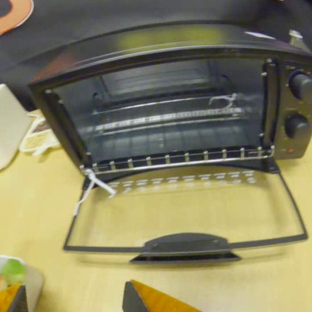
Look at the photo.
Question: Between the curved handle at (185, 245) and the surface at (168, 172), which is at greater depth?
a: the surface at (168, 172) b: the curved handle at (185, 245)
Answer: a: the surface at (168, 172)

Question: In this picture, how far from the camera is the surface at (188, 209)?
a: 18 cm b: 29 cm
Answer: b: 29 cm

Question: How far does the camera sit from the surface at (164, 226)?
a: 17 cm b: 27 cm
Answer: b: 27 cm

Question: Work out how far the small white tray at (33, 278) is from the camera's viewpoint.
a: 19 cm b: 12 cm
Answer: a: 19 cm

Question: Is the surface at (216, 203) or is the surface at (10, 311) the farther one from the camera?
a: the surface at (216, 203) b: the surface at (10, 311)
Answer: a: the surface at (216, 203)

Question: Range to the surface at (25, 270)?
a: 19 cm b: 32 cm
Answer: a: 19 cm

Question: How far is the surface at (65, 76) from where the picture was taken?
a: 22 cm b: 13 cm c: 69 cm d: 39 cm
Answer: a: 22 cm

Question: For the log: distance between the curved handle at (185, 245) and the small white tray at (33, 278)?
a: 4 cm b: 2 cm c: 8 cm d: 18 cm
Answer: d: 18 cm

